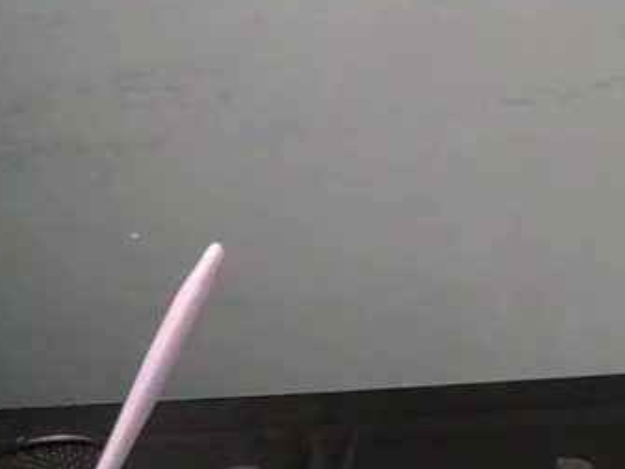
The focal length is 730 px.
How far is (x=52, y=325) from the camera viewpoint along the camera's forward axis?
87.4 cm

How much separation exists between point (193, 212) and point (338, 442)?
41.4 cm

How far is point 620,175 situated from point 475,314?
0.21 meters

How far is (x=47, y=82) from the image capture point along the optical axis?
30.72 inches

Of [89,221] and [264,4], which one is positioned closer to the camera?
[264,4]

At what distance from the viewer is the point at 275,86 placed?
737 millimetres

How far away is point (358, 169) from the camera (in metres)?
0.75

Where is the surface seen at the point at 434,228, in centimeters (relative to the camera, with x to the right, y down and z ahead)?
(12.8, -0.6, 75.4)

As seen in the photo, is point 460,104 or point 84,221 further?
point 84,221

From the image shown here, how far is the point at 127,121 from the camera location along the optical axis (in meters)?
0.78

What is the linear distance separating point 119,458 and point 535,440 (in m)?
0.25

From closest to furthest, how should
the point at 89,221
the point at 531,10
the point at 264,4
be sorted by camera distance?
1. the point at 531,10
2. the point at 264,4
3. the point at 89,221

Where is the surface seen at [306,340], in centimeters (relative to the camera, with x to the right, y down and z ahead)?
(-0.5, 11.8, 82.1)

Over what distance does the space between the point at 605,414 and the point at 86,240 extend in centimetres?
59.9

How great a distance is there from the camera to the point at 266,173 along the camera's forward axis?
2.521 feet

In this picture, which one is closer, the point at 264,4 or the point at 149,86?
the point at 264,4

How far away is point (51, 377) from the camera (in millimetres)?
898

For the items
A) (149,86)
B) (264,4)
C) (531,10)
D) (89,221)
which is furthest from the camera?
(89,221)

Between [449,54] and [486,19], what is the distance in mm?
48

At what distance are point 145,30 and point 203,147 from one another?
13.0 cm

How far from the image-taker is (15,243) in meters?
0.85

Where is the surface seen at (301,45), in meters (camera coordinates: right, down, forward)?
(-0.010, -0.187, 0.720)

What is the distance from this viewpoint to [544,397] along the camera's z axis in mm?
444
